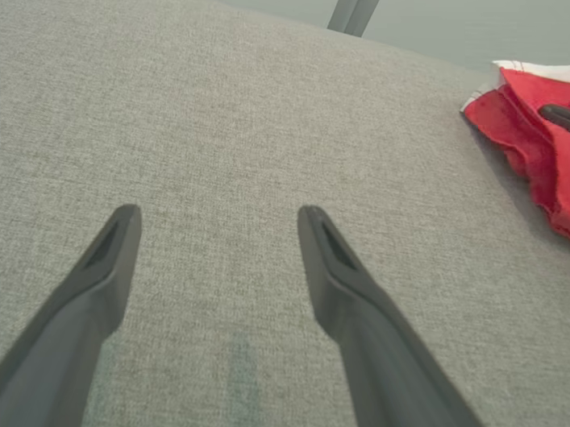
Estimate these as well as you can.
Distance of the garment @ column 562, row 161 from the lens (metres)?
0.230 metres.
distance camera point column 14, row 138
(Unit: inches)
6.3 inches.
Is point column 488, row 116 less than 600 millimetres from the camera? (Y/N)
Y.
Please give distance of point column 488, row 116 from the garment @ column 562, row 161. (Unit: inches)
2.6 inches.
